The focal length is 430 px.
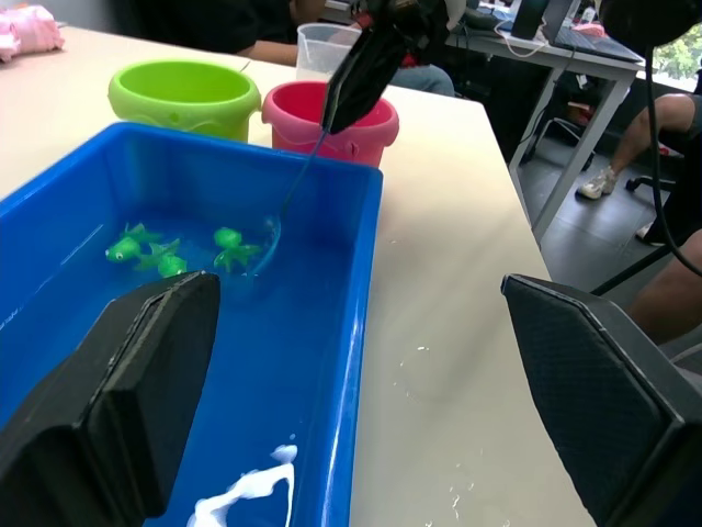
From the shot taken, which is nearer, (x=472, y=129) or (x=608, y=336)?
(x=608, y=336)

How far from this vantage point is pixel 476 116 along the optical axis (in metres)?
0.711

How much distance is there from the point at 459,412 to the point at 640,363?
0.713ft

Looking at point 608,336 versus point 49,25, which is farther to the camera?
point 49,25

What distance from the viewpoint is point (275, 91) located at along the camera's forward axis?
381 mm

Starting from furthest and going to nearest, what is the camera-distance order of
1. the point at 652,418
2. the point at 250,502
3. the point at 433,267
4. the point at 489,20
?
the point at 489,20, the point at 433,267, the point at 250,502, the point at 652,418

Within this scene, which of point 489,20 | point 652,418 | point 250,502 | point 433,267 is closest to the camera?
point 652,418

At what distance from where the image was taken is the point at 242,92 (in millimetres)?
412

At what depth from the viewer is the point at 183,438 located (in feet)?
0.249

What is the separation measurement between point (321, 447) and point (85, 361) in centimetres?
11.1

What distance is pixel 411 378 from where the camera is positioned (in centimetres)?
28.0

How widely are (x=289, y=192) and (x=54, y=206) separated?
151 mm

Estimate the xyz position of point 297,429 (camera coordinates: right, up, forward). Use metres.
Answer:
(-0.025, -0.085, 0.222)

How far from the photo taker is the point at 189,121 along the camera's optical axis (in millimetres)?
345

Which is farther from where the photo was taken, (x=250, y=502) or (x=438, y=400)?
(x=438, y=400)

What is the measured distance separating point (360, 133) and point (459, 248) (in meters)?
0.143

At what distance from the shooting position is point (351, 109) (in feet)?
1.008

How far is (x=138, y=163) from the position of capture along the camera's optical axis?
32.3 centimetres

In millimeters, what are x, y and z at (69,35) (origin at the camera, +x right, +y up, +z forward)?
(-473, 392, 731)

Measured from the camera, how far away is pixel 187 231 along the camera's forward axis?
33.5cm

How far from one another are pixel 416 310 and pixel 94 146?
0.824 feet

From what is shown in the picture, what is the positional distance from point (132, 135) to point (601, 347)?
1.097ft

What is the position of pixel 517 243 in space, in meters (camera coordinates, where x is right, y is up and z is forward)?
(0.169, 0.021, 0.428)
